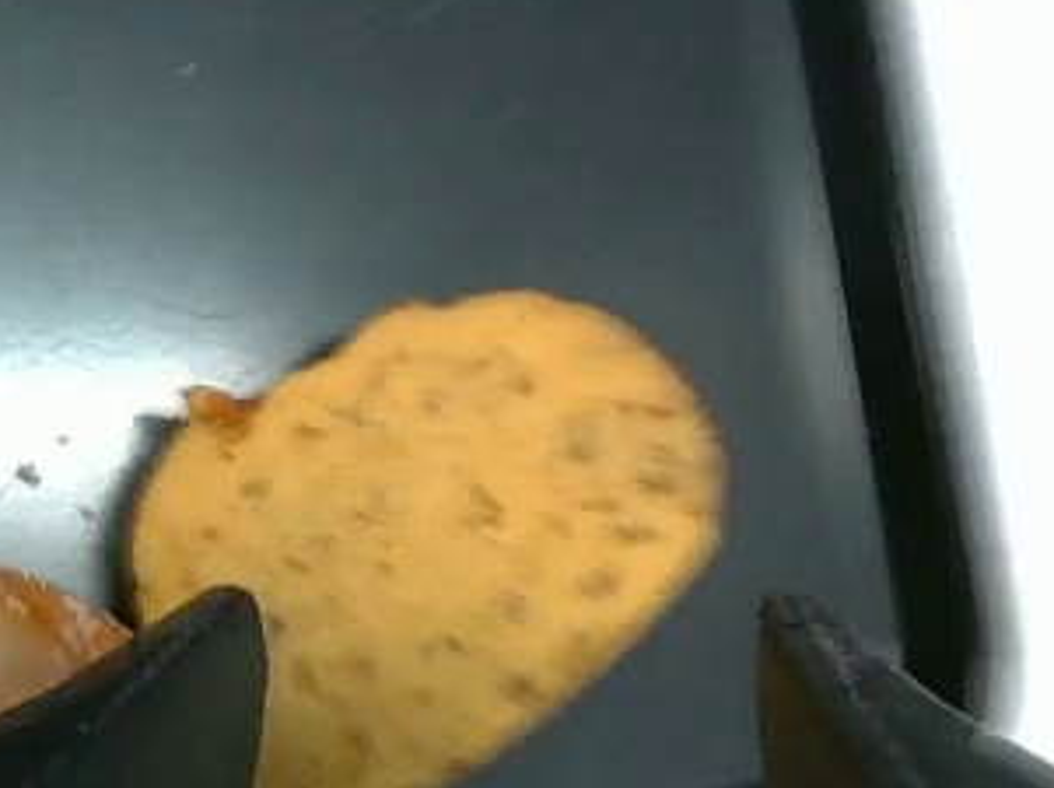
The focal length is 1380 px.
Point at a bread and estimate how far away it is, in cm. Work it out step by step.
Pixel: (467, 506)
Endpoints: (337, 353), (535, 724)
Span in the image = √((535 - 337)² + (724 - 353)²) = 421 px
Real span ≈ 7.3 cm
Distance from the camera = focal length · real span / span in the image = 1380 · 7.3 / 421 = 23.9 cm
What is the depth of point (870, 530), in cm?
30.5
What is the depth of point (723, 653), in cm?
28.7
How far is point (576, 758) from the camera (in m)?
0.271
